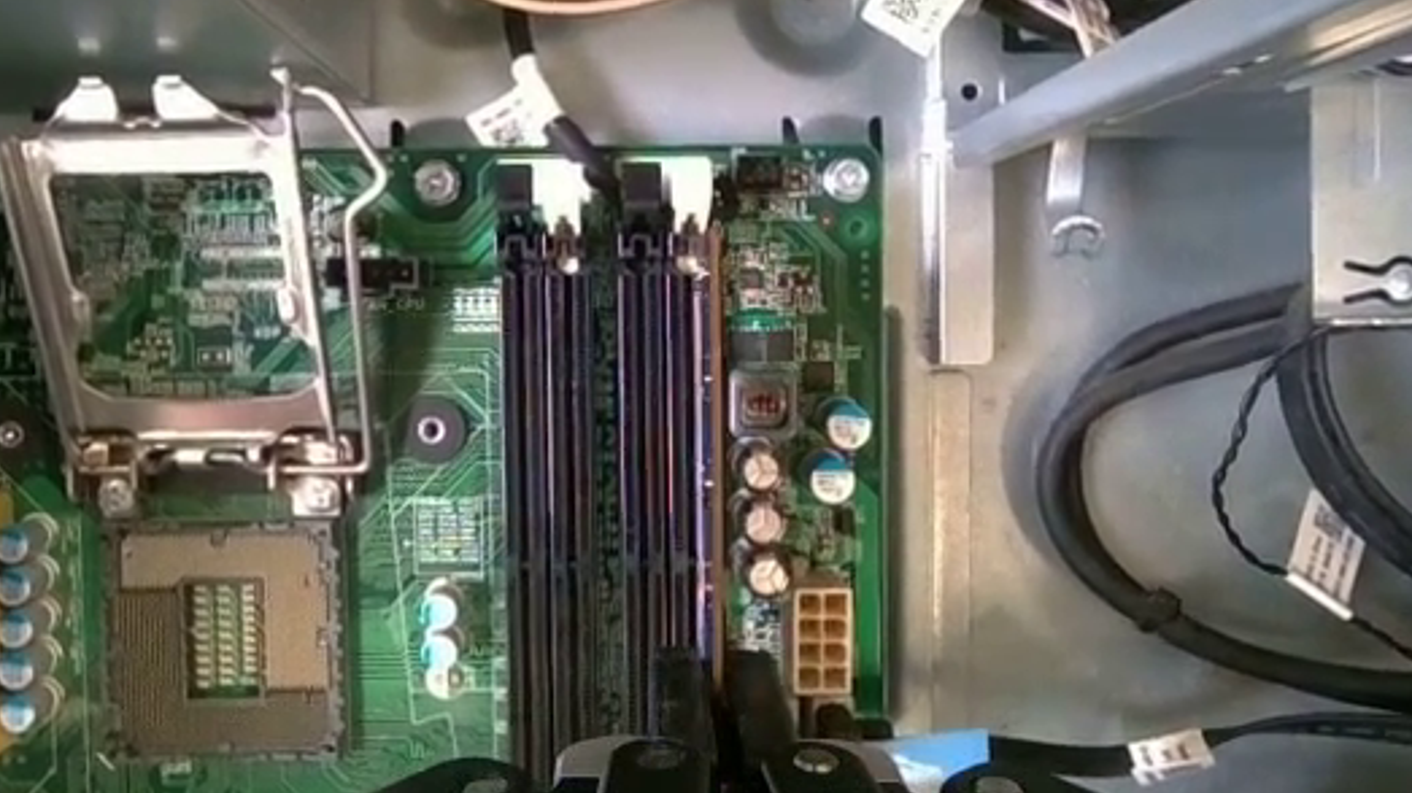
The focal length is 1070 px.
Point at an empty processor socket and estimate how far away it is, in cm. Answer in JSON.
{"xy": [222, 637], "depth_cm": 19.0}
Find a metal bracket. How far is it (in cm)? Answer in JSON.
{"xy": [1183, 71], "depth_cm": 11.7}
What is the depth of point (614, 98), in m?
0.198
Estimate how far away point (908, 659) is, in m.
0.204
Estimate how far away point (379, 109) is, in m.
0.198
